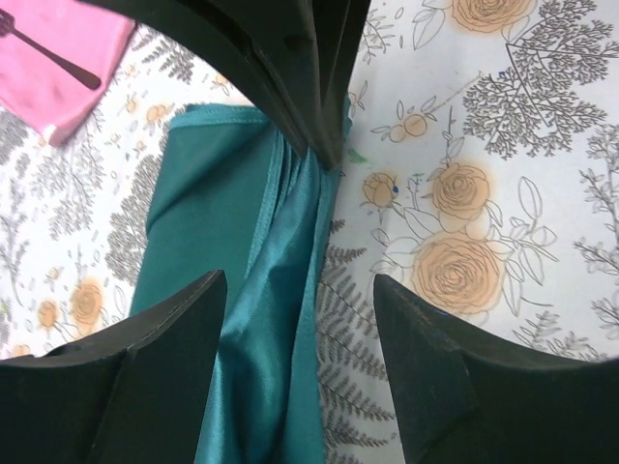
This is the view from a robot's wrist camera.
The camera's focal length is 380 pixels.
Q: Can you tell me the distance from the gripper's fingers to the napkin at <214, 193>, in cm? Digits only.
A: 10.1
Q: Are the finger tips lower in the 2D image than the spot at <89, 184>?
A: yes
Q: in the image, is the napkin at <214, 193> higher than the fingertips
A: yes
